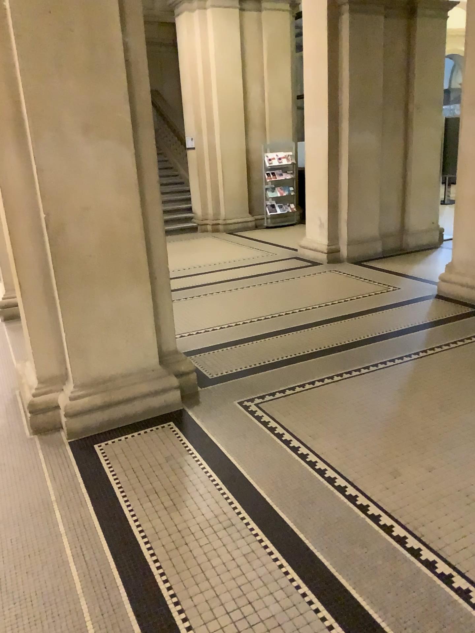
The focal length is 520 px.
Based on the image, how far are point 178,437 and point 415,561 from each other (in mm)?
1460

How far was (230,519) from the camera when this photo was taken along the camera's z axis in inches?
91.6

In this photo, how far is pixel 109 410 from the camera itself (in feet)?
10.4

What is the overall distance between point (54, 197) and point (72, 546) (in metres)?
1.74

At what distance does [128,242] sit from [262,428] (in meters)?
1.34

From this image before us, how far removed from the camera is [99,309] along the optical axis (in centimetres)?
309

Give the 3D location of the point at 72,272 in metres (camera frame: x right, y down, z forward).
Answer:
(-0.93, -0.21, 2.96)

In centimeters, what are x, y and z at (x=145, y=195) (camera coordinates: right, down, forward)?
(-52, -66, 304)

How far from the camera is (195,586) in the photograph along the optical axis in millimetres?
1979

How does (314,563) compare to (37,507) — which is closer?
(314,563)

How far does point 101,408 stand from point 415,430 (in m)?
1.83

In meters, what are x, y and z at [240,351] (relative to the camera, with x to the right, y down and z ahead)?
(0.03, 0.33, 4.22)

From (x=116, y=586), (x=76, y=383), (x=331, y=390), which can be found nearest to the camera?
(x=116, y=586)

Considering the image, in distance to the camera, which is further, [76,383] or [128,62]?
[76,383]

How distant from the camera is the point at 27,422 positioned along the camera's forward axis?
3244 mm

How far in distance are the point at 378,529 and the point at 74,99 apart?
2.55 meters

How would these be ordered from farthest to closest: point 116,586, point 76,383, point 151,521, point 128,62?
point 76,383 > point 128,62 > point 151,521 > point 116,586

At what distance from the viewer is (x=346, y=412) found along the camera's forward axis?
10.4 feet

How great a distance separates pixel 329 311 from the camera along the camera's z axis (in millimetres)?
4977

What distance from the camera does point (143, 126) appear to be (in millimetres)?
2996

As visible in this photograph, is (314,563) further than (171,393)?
No

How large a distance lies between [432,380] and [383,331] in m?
0.99

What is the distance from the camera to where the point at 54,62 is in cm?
266
